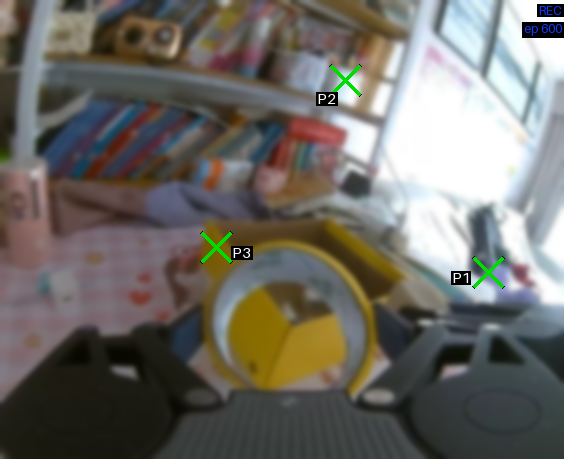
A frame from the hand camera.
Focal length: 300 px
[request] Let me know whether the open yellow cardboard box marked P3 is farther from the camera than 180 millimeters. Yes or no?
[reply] yes
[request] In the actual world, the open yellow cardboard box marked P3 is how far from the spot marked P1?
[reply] about 1700 millimeters
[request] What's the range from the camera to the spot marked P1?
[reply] about 1475 millimeters
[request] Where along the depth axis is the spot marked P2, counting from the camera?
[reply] about 715 millimeters
